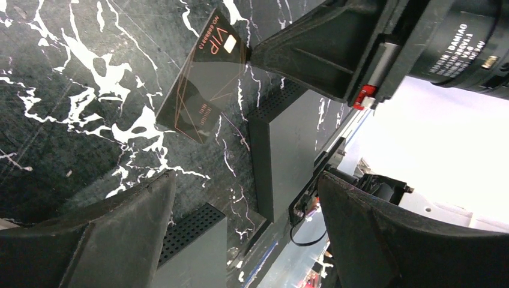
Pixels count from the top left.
Test item: indicate whether the card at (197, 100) is located left or right of the gripper. Reply in plain English. -> Relative to my fingers, the card is on my left.
How far is it, along the gripper's heading, from the fingertips to the card? Reply in plain English. -> Measured along the approach axis, the fingertips are short of the card by 6.2 centimetres.
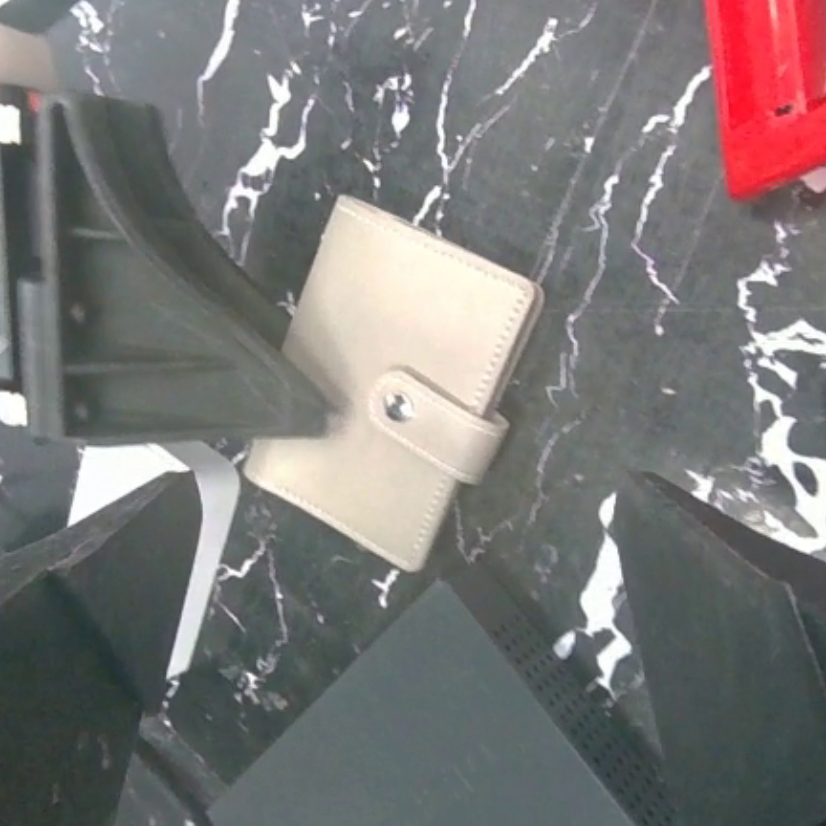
How far is it, along the gripper's heading, from the fingertips to the card holder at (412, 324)? Reply in plain English. -> Measured along the approach axis, the fingertips are short of the card holder by 10.1 centimetres.
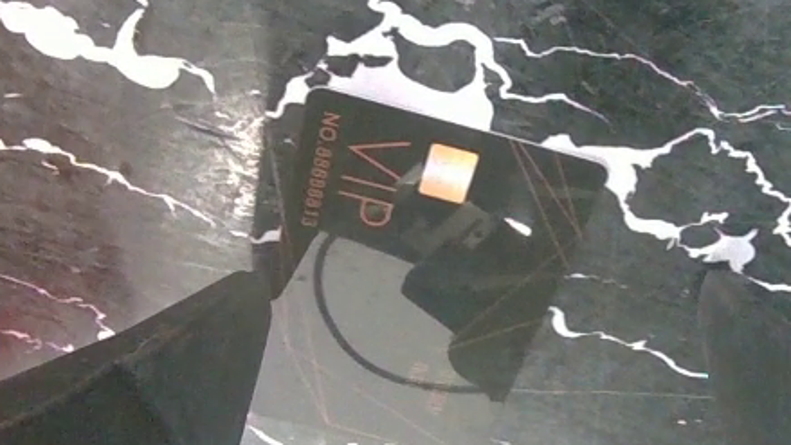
How far is it, along the gripper's heading, from the fingertips to the card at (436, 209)? Reply in plain English. -> Measured along the approach axis, the fingertips are short of the card by 0.8 centimetres.
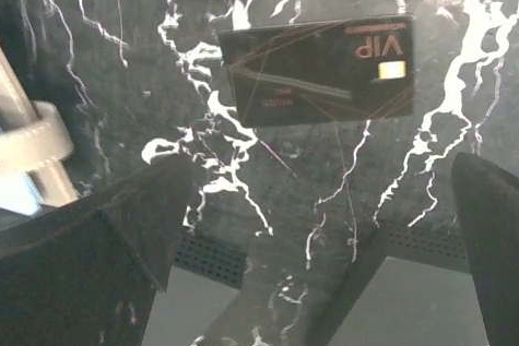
How far is it, along the gripper's heading, from the fingertips to the dark credit card marked VIP? Reply in plain English. -> Measured along the approach axis, the fingertips are short of the dark credit card marked VIP by 6.9 centimetres.
